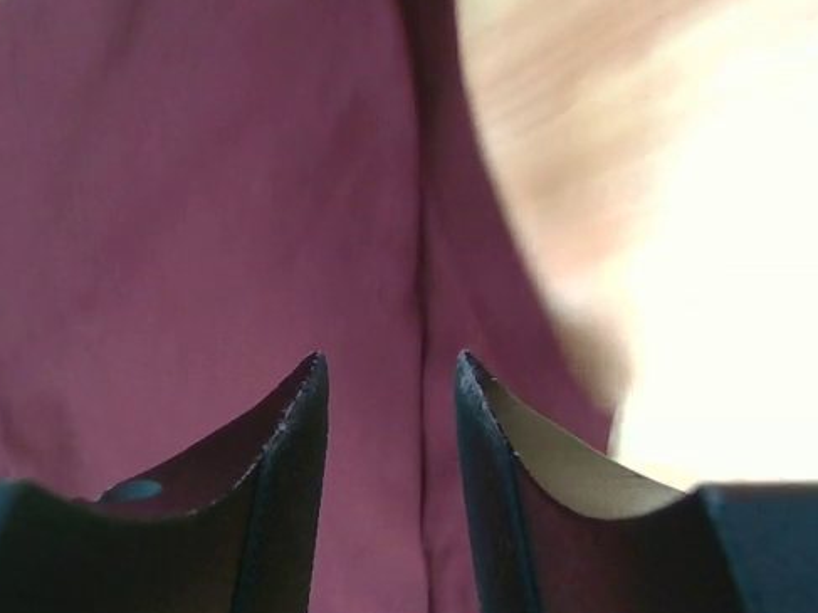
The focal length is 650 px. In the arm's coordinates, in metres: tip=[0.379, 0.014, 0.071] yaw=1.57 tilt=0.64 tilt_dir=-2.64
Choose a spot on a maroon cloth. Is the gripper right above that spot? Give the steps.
Maroon cloth: at (185, 167)
Where the gripper would land: (451, 301)
Gap right in the picture ≈ -0.090 m
Gap up in the picture ≈ 0.037 m
Picture right, in the arm's axes = (cos(yaw), sin(yaw)) = (cos(1.57), sin(1.57)) = (0.001, 1.000)
Picture up, in the arm's axes = (-sin(yaw), cos(yaw)) = (-1.000, 0.001)
Move = gap right * picture right + gap up * picture up = -0.090 * (0.001, 1.000) + 0.037 * (-1.000, 0.001) = (-0.037, -0.090) m
New position = tip + move = (0.379, 0.014) + (-0.037, -0.090) = (0.342, -0.076) m
Distance to move = sqrt((-0.037)^2 + (-0.090)^2) = 0.097 m
Lined up (within 0.02 m)? 0.097 >= 0.02, so no
